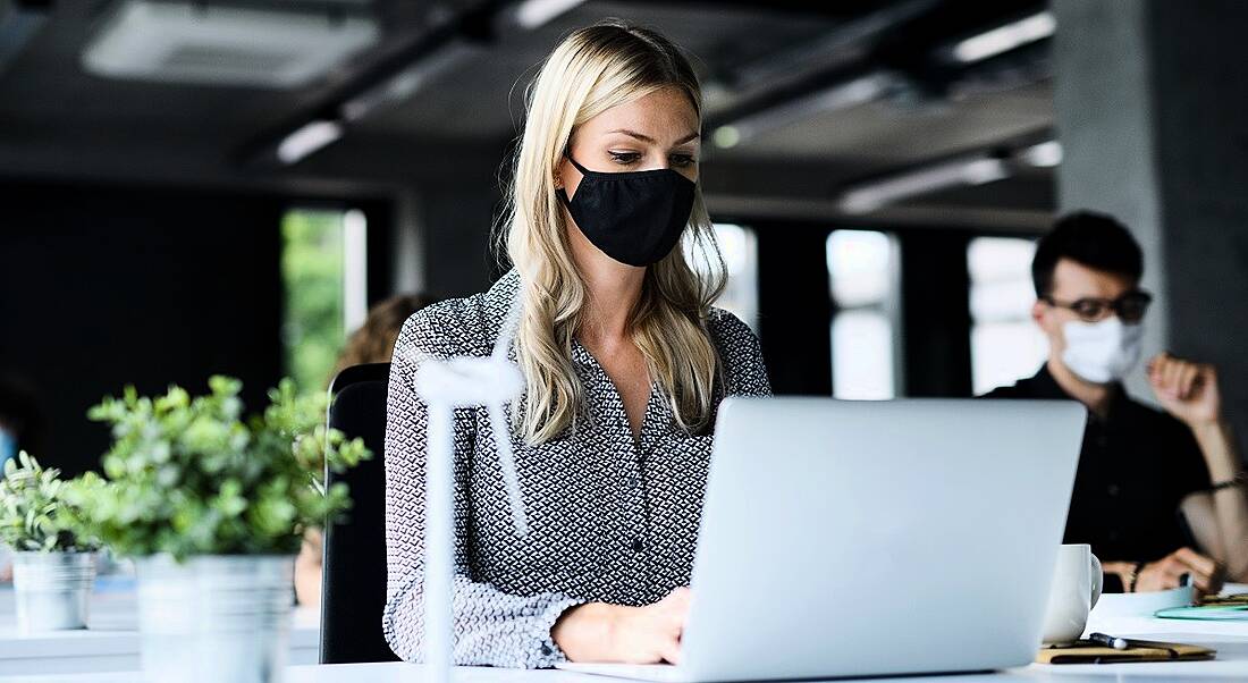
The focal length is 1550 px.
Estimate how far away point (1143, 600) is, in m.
2.068
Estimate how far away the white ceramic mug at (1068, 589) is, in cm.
165.8
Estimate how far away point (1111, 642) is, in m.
1.660
